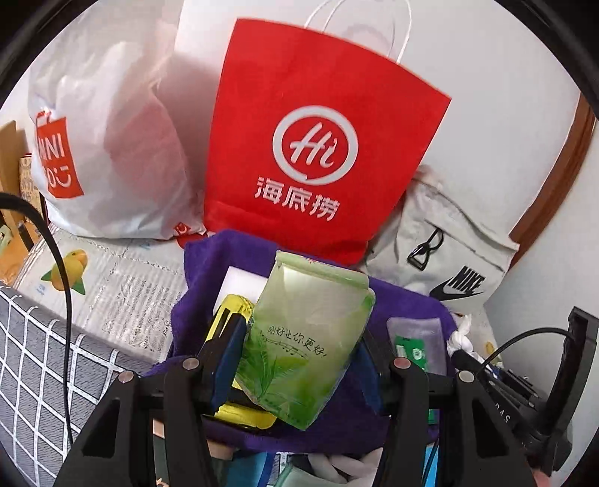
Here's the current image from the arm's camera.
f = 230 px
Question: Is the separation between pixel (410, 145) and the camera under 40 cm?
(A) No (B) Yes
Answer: (B) Yes

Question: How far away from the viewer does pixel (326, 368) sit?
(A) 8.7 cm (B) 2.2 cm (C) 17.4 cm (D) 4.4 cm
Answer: (A) 8.7 cm

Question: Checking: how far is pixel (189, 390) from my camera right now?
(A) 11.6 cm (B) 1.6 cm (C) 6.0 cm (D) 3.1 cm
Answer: (C) 6.0 cm

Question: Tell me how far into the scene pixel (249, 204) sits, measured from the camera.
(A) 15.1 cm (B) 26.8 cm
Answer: (B) 26.8 cm

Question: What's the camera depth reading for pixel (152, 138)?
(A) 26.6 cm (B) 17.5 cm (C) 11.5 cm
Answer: (B) 17.5 cm

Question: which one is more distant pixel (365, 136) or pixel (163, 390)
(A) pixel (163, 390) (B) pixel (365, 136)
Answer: (B) pixel (365, 136)

